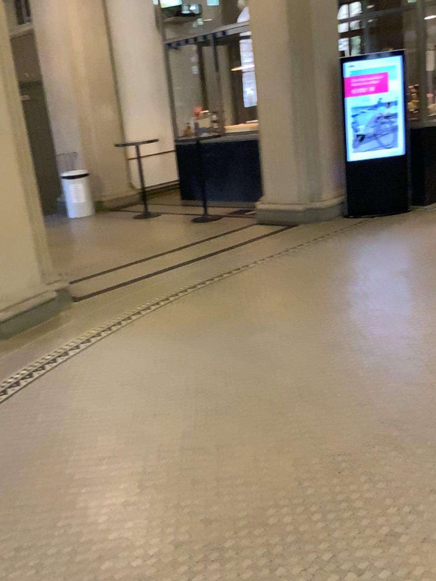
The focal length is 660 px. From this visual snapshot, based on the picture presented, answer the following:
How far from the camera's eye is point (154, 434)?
10.6 ft

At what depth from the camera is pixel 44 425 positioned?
3.44 meters

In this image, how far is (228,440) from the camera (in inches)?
122

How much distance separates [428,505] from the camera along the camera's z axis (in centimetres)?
248

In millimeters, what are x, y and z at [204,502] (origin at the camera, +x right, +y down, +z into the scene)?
(-57, 853, 2646)

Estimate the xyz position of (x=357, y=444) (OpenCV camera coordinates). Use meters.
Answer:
(0.62, 0.68, 2.95)

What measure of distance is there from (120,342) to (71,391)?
75 centimetres

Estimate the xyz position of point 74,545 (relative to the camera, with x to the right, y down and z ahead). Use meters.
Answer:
(-0.54, 0.96, 2.46)

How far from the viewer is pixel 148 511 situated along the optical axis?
262 centimetres

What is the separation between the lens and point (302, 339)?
4236 mm

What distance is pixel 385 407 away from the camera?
3.26 meters

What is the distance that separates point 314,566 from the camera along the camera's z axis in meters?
2.23

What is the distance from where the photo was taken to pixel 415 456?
281 cm
